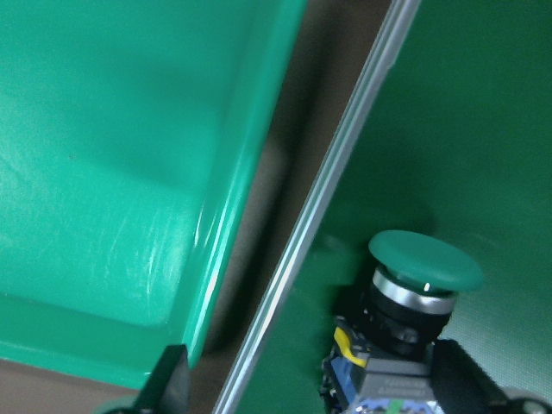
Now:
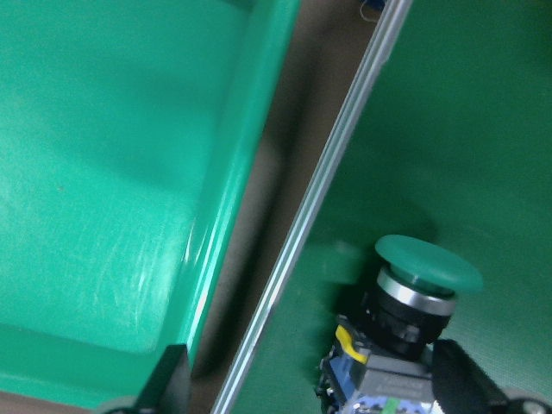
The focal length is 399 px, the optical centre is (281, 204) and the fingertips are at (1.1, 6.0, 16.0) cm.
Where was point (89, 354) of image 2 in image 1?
[100, 327]
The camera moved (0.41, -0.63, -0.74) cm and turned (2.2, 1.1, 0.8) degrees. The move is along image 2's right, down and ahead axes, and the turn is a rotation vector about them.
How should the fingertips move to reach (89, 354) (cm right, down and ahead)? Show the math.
Match in image 1: (100, 327)
Lens distortion: small
With the camera's turn undone = (100, 327) rotated by (-2.2, -1.1, -0.8) degrees = (90, 348)
Parallax in y = 348 - 354 = -6 px, too small to triangulate
Depth ≈ 21.9 cm
Right of the camera = (x - centre x) * depth / focal length = (89 - 281) * 21.9 / 399 = -10.5 cm
Down from the camera = (y - centre y) * depth / focal length = (354 - 204) * 21.9 / 399 = 8.2 cm
Offset = (right, down, depth) - fingertips = (-10.5, 8.2, 21.9) - (1.1, 6.0, 16.0) = (-11.6, 2.2, 5.9) cm
Between the fingers? no
